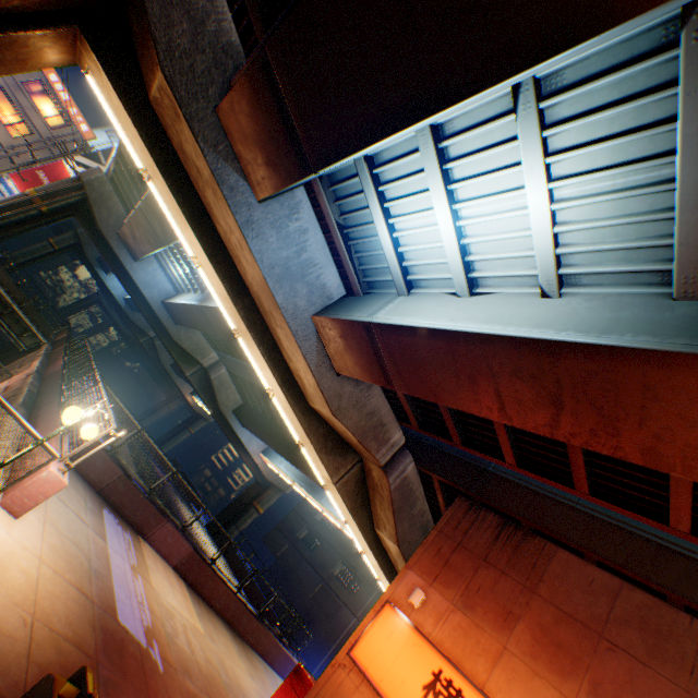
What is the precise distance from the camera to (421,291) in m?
8.61

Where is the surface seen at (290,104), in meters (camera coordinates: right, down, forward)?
(-1.05, -4.41, 6.29)

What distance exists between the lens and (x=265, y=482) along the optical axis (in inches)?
1443

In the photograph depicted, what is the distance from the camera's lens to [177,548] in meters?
14.0

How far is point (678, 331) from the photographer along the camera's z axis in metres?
4.32

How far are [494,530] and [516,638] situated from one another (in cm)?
276

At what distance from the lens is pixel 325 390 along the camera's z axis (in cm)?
1083

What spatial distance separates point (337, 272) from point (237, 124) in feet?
14.5

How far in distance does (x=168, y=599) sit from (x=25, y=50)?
14.8m

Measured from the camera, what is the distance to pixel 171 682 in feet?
25.4

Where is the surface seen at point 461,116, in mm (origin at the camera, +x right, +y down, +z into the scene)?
(1901, -3922, 5879)

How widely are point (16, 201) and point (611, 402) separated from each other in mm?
31477

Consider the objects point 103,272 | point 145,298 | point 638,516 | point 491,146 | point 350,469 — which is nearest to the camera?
point 491,146

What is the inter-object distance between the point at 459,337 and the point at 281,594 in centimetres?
4221

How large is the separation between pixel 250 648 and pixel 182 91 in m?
21.5

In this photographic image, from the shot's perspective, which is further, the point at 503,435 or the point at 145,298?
the point at 145,298

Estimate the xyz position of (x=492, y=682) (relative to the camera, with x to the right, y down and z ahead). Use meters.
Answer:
(3.24, 7.53, 7.89)

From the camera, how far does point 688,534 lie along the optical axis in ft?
22.9

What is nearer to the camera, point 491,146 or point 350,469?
point 491,146

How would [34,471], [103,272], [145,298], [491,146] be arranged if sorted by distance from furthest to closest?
[103,272] → [145,298] → [34,471] → [491,146]

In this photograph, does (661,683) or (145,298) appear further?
(145,298)

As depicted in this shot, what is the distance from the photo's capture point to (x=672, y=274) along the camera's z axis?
471 centimetres

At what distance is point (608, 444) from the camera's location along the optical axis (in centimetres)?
542
